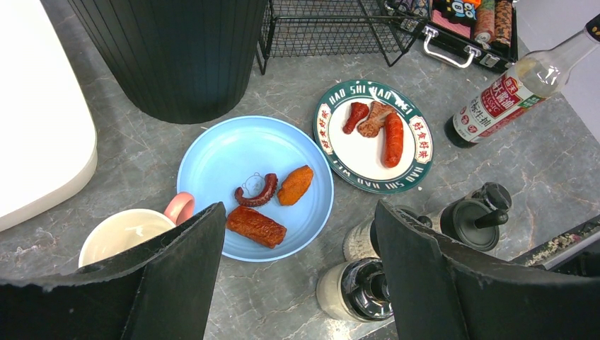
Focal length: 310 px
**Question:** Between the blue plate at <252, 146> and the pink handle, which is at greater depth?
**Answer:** Comparing how far the blue plate at <252, 146> and the pink handle are from the camera, the farther is the blue plate.

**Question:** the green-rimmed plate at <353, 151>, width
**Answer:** The green-rimmed plate at <353, 151> measures 19.7 centimetres across.

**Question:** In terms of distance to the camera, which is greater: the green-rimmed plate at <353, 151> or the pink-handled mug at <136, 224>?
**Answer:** Of the green-rimmed plate at <353, 151> and the pink-handled mug at <136, 224>, the more distant from the viewpoint is the green-rimmed plate.

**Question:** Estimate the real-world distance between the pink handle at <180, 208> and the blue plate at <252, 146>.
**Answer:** The segment joining the pink handle at <180, 208> and the blue plate at <252, 146> has a length of 15.9 centimetres.

